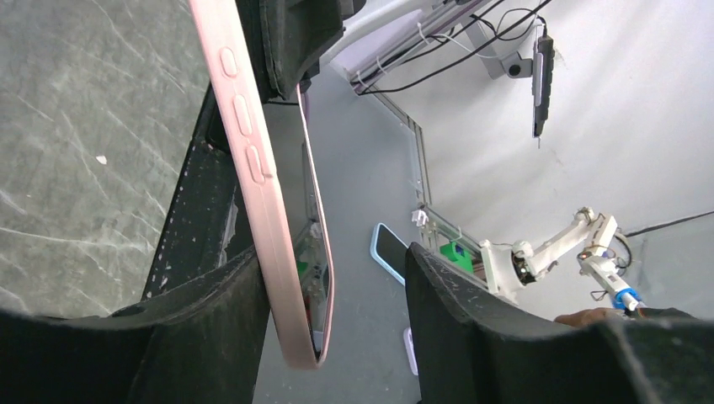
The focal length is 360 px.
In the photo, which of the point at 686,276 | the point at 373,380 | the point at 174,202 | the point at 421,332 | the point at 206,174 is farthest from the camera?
the point at 686,276

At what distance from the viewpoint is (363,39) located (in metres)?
0.76

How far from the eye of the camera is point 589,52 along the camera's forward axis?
3.269 ft

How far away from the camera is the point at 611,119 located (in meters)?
1.25

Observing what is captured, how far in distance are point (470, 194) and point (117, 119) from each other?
1.49m

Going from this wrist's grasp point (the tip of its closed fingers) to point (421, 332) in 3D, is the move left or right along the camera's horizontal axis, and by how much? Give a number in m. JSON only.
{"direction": "right", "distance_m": 0.026}

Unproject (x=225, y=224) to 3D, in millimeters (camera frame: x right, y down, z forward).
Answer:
(-153, 23, 425)

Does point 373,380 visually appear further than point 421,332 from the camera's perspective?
Yes

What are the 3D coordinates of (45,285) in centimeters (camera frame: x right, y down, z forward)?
(-24.4, 6.4, 28.3)

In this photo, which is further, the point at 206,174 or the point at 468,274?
the point at 468,274

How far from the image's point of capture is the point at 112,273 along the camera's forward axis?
321 millimetres

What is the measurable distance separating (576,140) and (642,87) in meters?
0.27

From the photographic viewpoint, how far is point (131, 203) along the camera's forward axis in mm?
356

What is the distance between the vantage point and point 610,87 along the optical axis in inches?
43.98

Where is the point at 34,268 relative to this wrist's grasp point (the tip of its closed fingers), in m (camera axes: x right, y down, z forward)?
(-0.246, 0.033, 0.132)

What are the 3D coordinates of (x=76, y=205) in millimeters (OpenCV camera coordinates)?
(-248, 1, 319)

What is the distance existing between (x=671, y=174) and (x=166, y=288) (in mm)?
2015

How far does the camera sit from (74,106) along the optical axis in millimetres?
349

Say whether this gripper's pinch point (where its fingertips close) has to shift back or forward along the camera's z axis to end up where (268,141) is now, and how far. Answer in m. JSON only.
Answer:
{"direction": "back", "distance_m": 0.043}

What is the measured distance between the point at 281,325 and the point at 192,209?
32.0 cm

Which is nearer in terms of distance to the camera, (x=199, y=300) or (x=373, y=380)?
(x=199, y=300)

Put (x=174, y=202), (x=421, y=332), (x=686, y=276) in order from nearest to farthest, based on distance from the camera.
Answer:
(x=421, y=332) < (x=174, y=202) < (x=686, y=276)

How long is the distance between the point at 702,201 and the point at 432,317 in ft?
8.08

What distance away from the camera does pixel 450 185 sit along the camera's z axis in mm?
1568

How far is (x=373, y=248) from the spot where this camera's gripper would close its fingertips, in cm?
48.1

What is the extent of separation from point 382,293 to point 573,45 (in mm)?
870

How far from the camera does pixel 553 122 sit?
1251 mm
